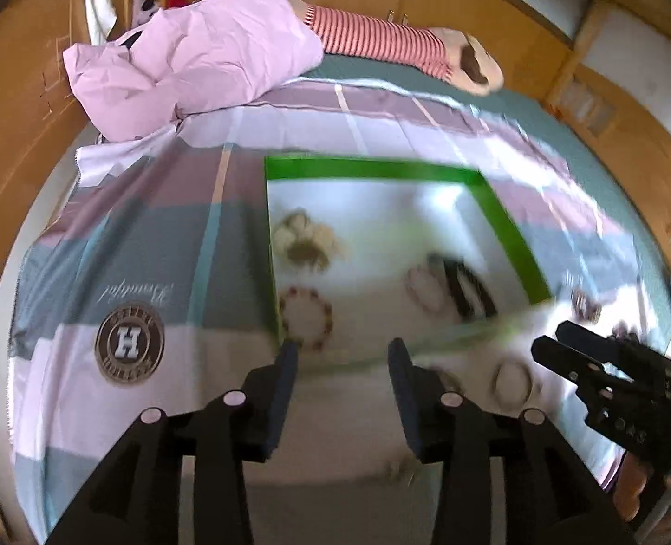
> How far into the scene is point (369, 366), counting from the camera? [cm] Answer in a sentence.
In this image, the depth of point (369, 366) is roughly 24.7 cm.
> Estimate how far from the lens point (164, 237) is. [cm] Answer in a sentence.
The distance from the camera to point (164, 237) is 27.7 cm.
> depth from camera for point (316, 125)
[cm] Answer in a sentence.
Seen from the camera, point (316, 125) lies at a depth of 44.5 cm.
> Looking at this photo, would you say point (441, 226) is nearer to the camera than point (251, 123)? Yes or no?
yes
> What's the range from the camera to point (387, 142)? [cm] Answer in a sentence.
The distance between the camera and point (387, 142) comes out to 45.4 cm.
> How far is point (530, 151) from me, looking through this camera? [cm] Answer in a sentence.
Point (530, 151) is at a depth of 59.9 cm.
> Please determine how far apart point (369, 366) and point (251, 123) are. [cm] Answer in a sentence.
Point (251, 123) lies at a distance from point (369, 366) of about 41.3 cm.
